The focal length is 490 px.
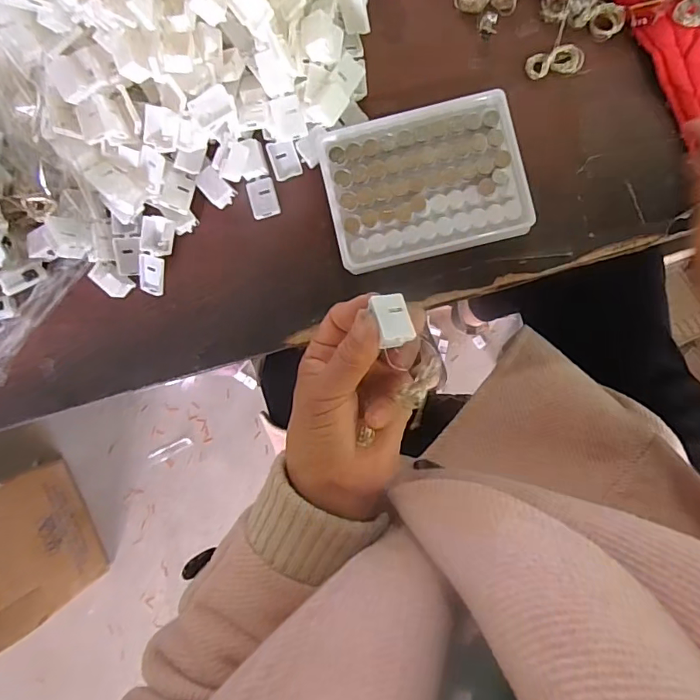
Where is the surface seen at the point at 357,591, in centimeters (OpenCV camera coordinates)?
(0.6, 11.9, 25.2)

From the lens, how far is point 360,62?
33.0 cm

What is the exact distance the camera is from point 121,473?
1162 mm

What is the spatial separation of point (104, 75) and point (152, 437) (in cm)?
94.5

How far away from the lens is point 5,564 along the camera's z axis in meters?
0.94

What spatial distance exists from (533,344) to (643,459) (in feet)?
0.40

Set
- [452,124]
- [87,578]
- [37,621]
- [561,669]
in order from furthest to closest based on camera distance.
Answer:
[87,578]
[37,621]
[452,124]
[561,669]

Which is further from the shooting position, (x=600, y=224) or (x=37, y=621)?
(x=37, y=621)

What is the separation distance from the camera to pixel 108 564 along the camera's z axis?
1.17m

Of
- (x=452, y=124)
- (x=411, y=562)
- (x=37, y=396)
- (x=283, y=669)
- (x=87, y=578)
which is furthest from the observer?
(x=87, y=578)

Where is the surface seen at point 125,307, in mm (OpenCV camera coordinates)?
(-161, -34, 374)

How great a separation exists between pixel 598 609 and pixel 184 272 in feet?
1.06

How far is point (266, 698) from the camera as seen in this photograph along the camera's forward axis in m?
0.23

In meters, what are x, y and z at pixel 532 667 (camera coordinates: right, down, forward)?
(0.064, 0.108, 0.170)

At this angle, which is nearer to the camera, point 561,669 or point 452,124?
point 561,669

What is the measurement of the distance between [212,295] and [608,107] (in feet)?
1.04

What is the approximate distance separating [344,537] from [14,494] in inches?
37.70

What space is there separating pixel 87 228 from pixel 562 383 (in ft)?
1.24

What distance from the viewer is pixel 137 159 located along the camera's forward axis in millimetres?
340

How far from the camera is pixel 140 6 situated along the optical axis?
10.96 inches

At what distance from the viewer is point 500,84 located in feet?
1.07

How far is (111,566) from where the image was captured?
1161mm

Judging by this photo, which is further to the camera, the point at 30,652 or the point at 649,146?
the point at 30,652
